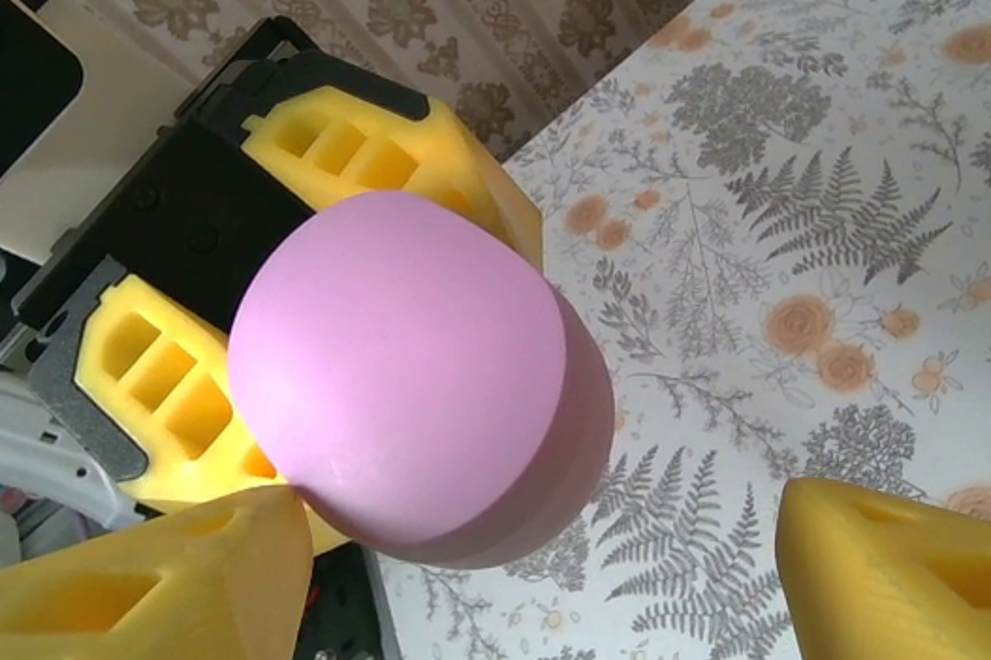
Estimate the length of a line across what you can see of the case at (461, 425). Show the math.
Real span ≈ 5.6 cm
Endpoints: (281, 244), (564, 528)
Span in the image = √((564 − 281)² + (528 − 244)²) = 401 px
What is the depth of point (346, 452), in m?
0.090
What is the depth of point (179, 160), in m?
0.157
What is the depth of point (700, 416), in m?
0.443
